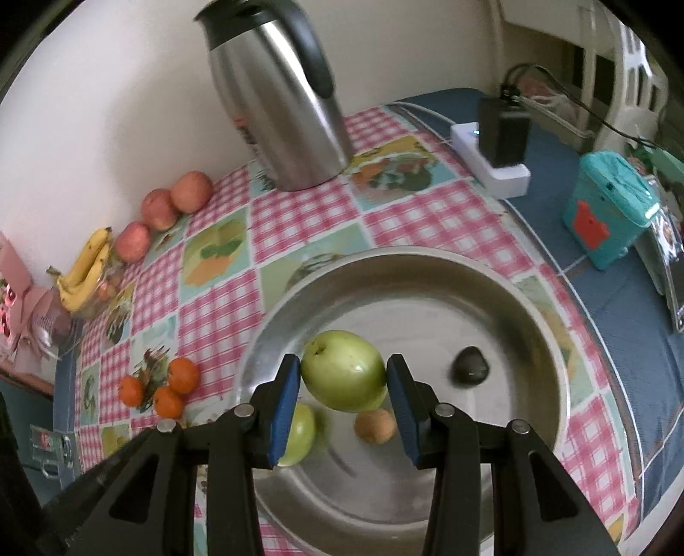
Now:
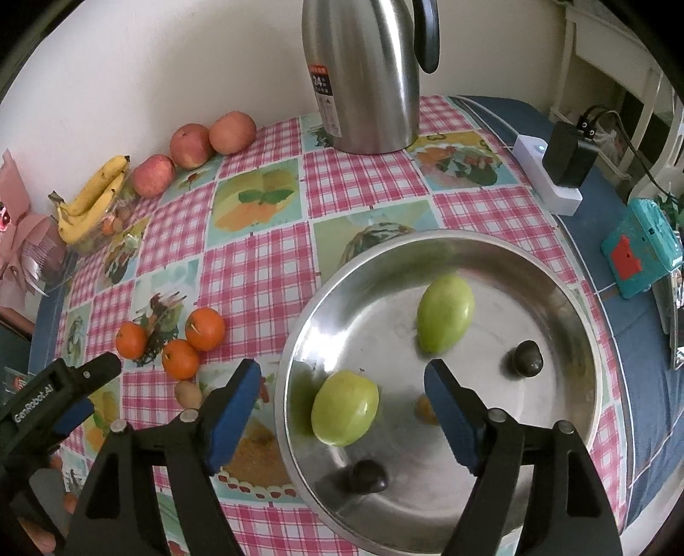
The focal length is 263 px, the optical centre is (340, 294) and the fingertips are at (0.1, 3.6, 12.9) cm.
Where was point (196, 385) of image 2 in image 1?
[183, 423]
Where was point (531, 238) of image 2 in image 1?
[472, 234]
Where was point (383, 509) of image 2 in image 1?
[344, 525]
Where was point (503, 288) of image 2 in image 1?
[438, 294]
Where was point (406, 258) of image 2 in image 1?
[332, 287]
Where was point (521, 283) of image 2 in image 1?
[456, 286]
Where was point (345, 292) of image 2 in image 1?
[279, 329]
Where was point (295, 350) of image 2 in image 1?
[239, 385]
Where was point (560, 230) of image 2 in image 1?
[508, 215]
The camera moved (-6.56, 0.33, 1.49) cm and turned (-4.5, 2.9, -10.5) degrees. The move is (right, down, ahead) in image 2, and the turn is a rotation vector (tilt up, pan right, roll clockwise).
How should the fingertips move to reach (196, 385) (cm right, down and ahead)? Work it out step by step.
In image 1: (183, 423)
Lens distortion: too large to triangulate
Estimated depth ≈ 18.7 cm
Right of the camera ≈ -12.1 cm
Down from the camera ≈ 7.7 cm
From the fingertips = (right, down, depth) - fingertips = (-12.1, 7.7, 18.7) - (0.1, 3.6, 12.9) = (-12.2, 4.1, 5.8) cm
Would closing now pinch that exact spot? no
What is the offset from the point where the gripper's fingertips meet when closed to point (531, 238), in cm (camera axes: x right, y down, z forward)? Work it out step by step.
In image 1: (472, 234)
Lens distortion: too large to triangulate
Estimated depth ≈ 20.1 cm
Right of the camera ≈ 18.4 cm
Down from the camera ≈ -5.4 cm
From the fingertips = (right, down, depth) - fingertips = (18.4, -5.4, 20.1) - (0.1, 3.6, 12.9) = (18.3, -9.0, 7.2) cm
Would closing now pinch that exact spot? no
